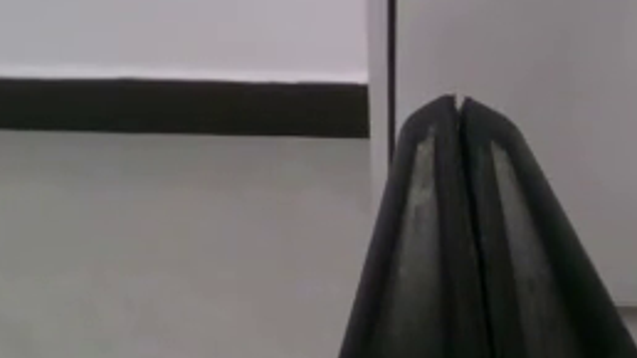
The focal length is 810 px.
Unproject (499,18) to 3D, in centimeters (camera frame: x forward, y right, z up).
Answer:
(31.9, 7.4, 6.5)

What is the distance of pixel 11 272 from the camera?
26.84 inches

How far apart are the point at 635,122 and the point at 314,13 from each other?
33.7 cm

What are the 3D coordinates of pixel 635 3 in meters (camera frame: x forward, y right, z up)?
(0.307, 0.126, 0.069)

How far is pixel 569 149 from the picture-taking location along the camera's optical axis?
37.7 centimetres

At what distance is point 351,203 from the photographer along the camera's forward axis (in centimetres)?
69.4

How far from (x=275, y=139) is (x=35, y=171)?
212mm

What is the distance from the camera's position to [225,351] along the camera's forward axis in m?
0.629

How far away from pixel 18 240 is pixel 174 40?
21.2 centimetres

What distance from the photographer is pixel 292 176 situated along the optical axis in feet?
2.337

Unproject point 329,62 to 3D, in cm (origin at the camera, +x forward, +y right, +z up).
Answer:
(67.9, 1.1, 9.7)

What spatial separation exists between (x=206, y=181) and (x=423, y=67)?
1.319ft

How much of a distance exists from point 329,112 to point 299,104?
0.027 meters

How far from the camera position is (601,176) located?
0.390 meters

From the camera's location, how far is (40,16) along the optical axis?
67.0cm

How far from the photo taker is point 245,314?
0.645m

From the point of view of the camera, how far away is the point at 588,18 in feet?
1.034

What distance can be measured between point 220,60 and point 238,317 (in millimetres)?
213
